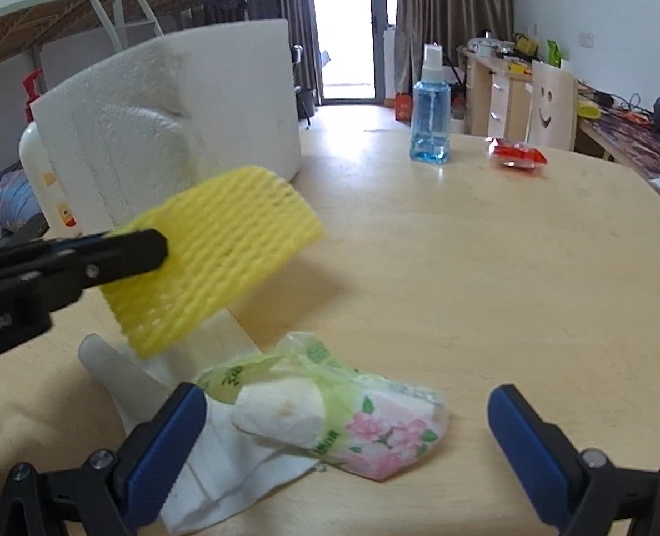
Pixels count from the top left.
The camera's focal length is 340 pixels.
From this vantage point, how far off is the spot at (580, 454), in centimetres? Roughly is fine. The depth is 6 cm.
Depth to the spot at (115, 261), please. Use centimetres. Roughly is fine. 12 cm.
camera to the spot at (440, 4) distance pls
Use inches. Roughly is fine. Roughly 95 in.
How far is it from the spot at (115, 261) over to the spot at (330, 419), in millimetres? Best guess: 105 mm.
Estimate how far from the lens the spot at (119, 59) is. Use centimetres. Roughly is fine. Approximately 14 cm.
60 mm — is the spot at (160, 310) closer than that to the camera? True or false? False.
